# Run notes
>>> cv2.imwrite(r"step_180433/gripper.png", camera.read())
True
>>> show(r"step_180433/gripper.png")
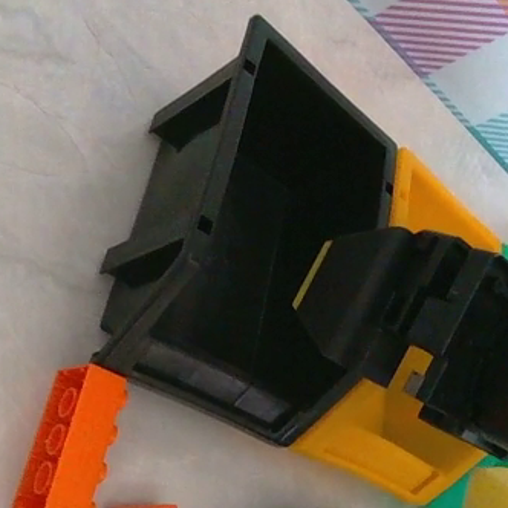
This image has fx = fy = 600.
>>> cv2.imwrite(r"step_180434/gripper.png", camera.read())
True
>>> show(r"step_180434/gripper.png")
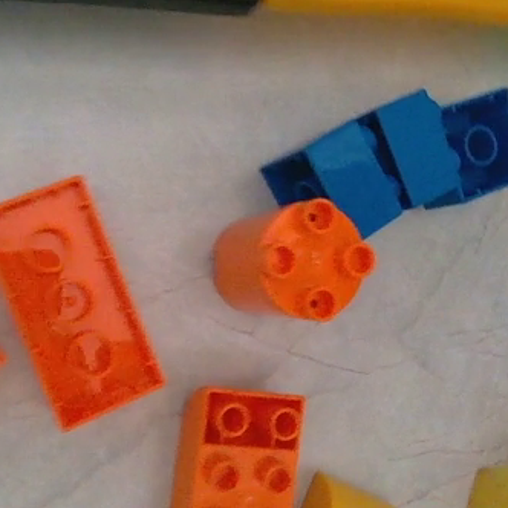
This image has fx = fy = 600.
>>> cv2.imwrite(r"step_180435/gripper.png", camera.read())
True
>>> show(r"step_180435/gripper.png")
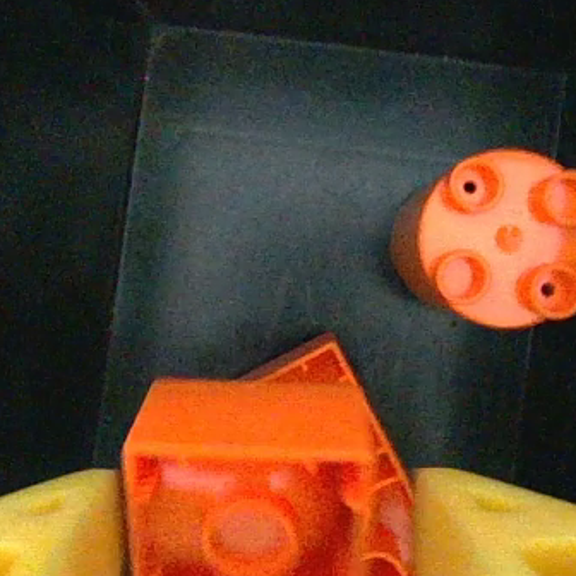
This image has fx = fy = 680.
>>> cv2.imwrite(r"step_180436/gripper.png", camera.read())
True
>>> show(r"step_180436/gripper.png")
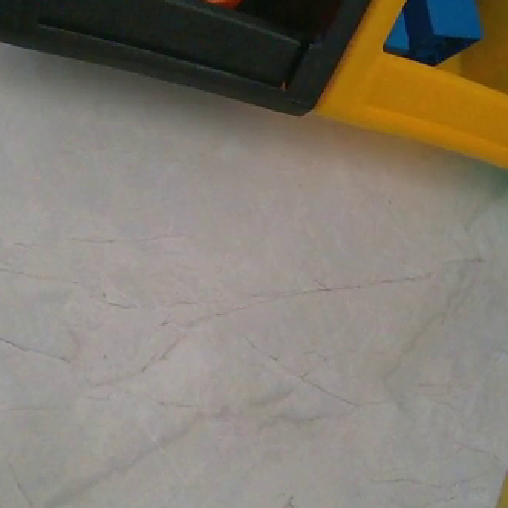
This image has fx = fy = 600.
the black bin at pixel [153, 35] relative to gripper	Left 1 centimeter, up 6 centimeters and forward 14 centimeters
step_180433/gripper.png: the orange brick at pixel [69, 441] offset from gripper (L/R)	Left 5 centimeters
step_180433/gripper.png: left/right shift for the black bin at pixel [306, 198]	Right 7 centimeters
